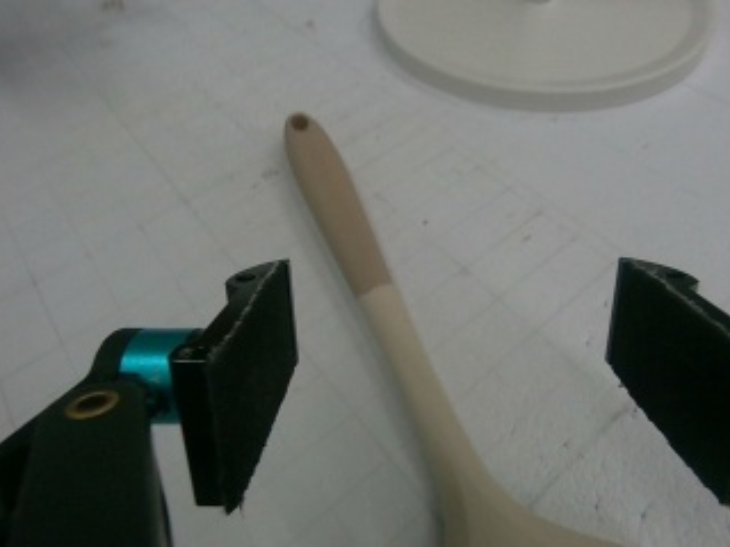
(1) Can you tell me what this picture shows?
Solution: A kitchen utensil with a two-tone handle lies on a white, faintly lined surface between two black gripper jaws, with part of a pale round object behind it.
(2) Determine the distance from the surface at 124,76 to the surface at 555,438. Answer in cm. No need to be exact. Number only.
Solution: 32
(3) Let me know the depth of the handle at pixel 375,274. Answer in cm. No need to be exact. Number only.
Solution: 20
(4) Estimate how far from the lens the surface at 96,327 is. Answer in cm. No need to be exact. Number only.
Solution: 21
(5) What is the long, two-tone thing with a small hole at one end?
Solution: It looks like a kitchen utensil, perhaps a spoon or spatula, with a brownish grip and a cream-coloured lower part.
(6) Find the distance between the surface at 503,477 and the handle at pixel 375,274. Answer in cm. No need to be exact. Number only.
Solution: 9
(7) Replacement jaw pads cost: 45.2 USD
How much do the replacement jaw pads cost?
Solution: The replacement jaw pads cost 45.2 USD.
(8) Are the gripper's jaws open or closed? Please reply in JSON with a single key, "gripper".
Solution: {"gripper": "open"}
